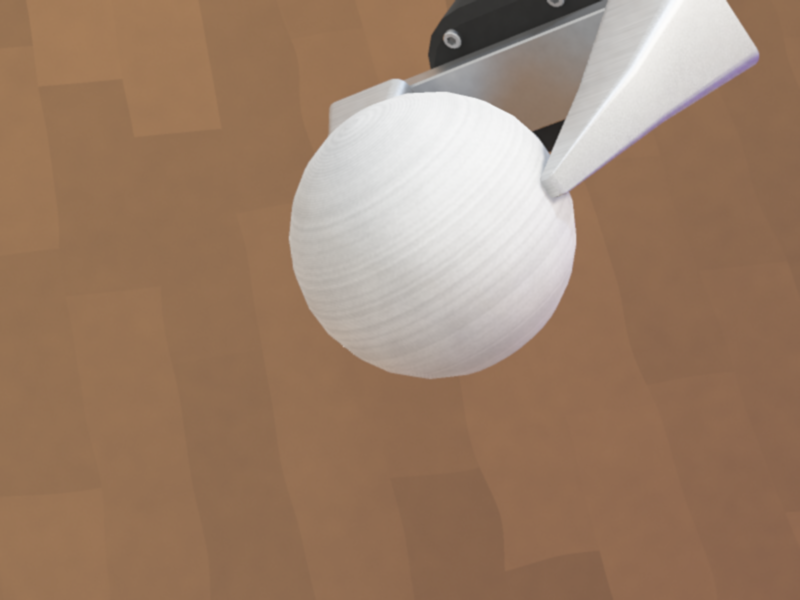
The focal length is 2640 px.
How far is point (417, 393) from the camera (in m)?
1.672
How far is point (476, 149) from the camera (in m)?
0.590
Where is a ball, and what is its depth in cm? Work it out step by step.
Pixel: (431, 235)
Edge pixels: (366, 108), (496, 362)
Size in the image = √((496 − 366)² + (362 − 108)²) = 285 px
True size ≈ 6.6 cm
Distance from the camera = focal length × true size ÷ size in the image = 2640 × 6.6 ÷ 285 = 61.1 cm
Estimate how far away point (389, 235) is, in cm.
58.5
